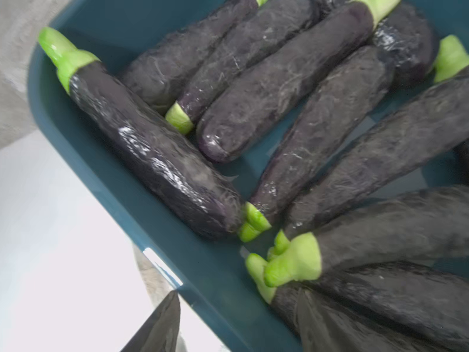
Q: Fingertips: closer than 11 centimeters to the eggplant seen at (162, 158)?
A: Yes.
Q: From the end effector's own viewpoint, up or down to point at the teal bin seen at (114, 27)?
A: up
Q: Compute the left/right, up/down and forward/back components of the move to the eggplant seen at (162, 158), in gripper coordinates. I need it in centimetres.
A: left 4.2 / up 5.1 / forward 4.2
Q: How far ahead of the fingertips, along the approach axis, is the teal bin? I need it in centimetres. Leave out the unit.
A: 10.1
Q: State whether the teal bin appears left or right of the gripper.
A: left
